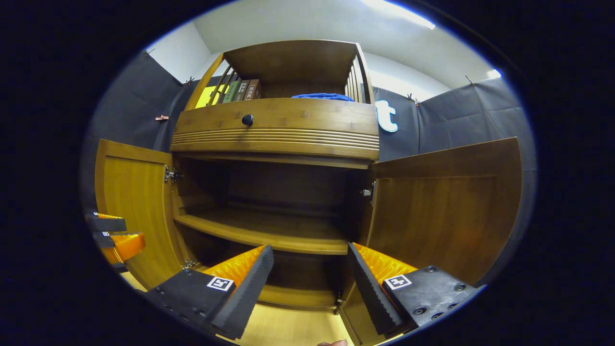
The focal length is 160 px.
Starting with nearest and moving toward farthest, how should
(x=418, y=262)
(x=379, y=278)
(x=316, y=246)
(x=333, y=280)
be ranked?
(x=379, y=278) < (x=418, y=262) < (x=316, y=246) < (x=333, y=280)

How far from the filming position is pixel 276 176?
695 mm

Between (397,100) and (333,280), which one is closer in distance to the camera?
(333,280)

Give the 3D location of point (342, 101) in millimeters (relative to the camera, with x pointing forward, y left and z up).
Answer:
(299, -76, 190)

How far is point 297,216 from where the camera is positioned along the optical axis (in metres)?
0.636

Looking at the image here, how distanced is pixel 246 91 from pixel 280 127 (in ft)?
1.415

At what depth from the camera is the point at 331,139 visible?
0.290m

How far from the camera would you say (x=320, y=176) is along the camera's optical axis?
70.4 cm

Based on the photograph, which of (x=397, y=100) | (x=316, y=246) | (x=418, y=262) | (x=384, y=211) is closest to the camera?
(x=418, y=262)

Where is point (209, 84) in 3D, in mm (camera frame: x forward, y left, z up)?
(727, 696, 739)

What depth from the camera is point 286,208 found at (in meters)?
0.687

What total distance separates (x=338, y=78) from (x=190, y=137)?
2.327 ft

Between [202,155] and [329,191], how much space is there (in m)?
0.548

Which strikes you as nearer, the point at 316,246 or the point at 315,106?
the point at 315,106

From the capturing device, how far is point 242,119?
0.922 feet

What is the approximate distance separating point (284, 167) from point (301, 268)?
22.12 inches

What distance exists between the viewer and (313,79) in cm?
63.5

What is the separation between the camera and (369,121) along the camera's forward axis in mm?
291

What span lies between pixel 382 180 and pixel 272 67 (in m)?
0.721

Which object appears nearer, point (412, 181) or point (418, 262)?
point (418, 262)

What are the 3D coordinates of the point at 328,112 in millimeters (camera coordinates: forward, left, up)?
(297, -42, 155)

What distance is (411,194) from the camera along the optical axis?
0.170 meters

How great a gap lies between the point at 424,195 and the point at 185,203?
0.611 m
